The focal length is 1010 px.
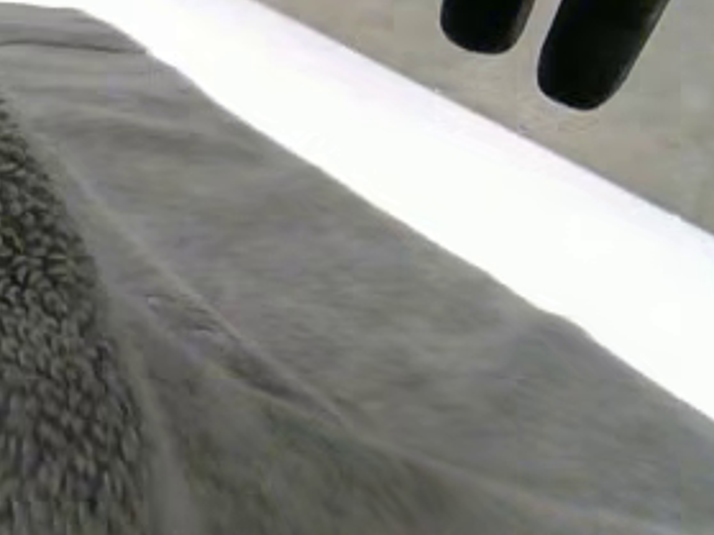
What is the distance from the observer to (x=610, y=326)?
50.9 cm

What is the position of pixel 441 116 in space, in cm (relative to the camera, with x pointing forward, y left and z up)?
(72.5, -5.6, 10.3)

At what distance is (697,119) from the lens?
675 millimetres

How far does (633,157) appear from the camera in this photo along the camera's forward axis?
27.53 inches

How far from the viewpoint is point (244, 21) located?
0.787m

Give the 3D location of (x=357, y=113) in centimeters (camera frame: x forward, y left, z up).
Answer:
(67.0, 0.2, 9.9)

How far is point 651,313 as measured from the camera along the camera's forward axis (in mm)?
535

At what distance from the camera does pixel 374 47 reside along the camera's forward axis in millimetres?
798

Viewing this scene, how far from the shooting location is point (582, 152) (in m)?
0.718

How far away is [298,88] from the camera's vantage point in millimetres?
676

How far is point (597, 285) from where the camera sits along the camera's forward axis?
0.544m
